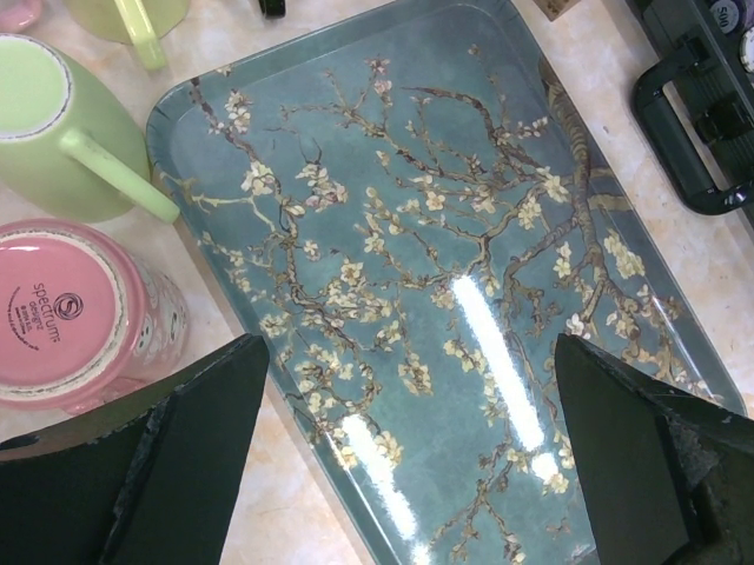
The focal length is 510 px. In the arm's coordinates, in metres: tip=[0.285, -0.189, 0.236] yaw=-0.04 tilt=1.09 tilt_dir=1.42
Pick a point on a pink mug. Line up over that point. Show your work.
Pink mug: pixel (58, 318)
Going straight down, the gripper lands at: (344, 373)
Offset right in the picture ≈ -0.137 m
Offset up in the picture ≈ 0.019 m
Picture right, in the arm's axes = (cos(yaw), sin(yaw)) = (cos(-0.04), sin(-0.04)) = (0.999, -0.040)
Picture up, in the arm's axes = (-sin(yaw), cos(yaw)) = (0.040, 0.999)
Move = offset right × picture right + offset up × picture up = -0.137 × (0.999, -0.040) + 0.019 × (0.040, 0.999) = (-0.136, 0.024) m
Goal = tip + move = (0.285, -0.189) + (-0.136, 0.024) = (0.149, -0.165) m
Distance to move = √((-0.136)² + 0.024²) = 0.138 m
Lined up before moving (within 0.02 m)? 0.138 ≥ 0.02, so no
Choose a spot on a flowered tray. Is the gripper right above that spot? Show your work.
Flowered tray: pixel (381, 167)
Going straight down, the gripper lands at: (344, 373)
Offset right in the picture ≈ 0.023 m
Offset up in the picture ≈ 0.151 m
Picture right, in the arm's axes = (cos(yaw), sin(yaw)) = (cos(-0.04), sin(-0.04)) = (0.999, -0.040)
Picture up, in the arm's axes = (-sin(yaw), cos(yaw)) = (0.040, 0.999)
Move = offset right × picture right + offset up × picture up = 0.023 × (0.999, -0.040) + 0.151 × (0.040, 0.999) = (0.029, 0.150) m
Goal = tip + move = (0.285, -0.189) + (0.029, 0.150) = (0.314, -0.039) m
Distance to move = √(0.029² + 0.150²) = 0.153 m
Lined up (within 0.02 m)? 0.153 ≥ 0.02, so no
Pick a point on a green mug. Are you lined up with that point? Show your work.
Green mug: pixel (41, 120)
Going straight down, the gripper lands at: (344, 373)
Offset right in the picture ≈ -0.160 m
Offset up in the picture ≈ 0.116 m
Picture right, in the arm's axes = (cos(yaw), sin(yaw)) = (cos(-0.04), sin(-0.04)) = (0.999, -0.040)
Picture up, in the arm's axes = (-sin(yaw), cos(yaw)) = (0.040, 0.999)
Move = offset right × picture right + offset up × picture up = -0.160 × (0.999, -0.040) + 0.116 × (0.040, 0.999) = (-0.155, 0.122) m
Goal = tip + move = (0.285, -0.189) + (-0.155, 0.122) = (0.130, -0.067) m
Distance to move = √((-0.155)² + 0.122²) = 0.197 m
Lined up (within 0.02 m)? 0.197 ≥ 0.02, so no
